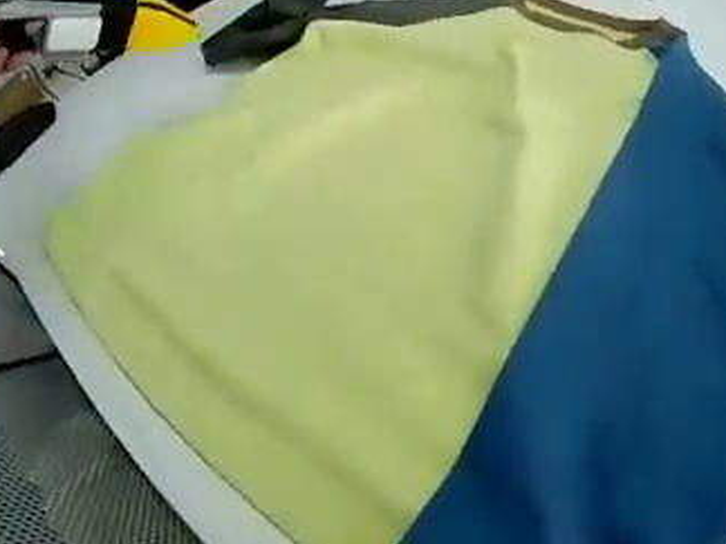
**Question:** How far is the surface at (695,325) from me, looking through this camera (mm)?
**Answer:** It's about 148 millimeters away.

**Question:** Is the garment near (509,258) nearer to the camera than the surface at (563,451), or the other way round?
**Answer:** The surface at (563,451) is the nearer one.

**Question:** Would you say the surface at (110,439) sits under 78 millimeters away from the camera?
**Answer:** No

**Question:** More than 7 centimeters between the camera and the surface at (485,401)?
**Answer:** Yes

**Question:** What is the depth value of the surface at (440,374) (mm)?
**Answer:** Estimated at 157 millimeters.

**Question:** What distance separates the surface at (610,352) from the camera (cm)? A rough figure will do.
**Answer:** The depth is 15 centimeters.

